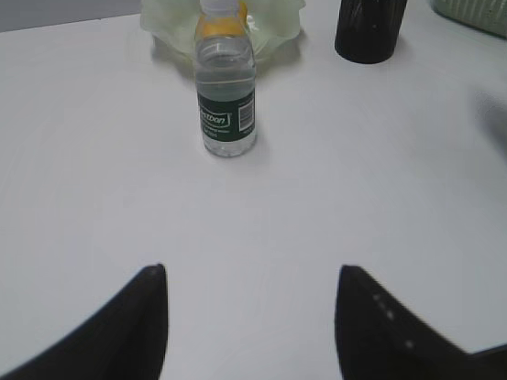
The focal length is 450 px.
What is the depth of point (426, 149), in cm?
48.1
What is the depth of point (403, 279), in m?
0.382
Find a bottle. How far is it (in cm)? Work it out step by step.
Pixel: (225, 56)
Edge pixels: (194, 68), (254, 68)
Size in pixels = 254 - 194 = 60 px
True size: about 5.4 cm
Depth = focal length * true size / size in pixels = 450 * 5.4 / 60 = 40.5 cm
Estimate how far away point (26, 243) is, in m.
0.411
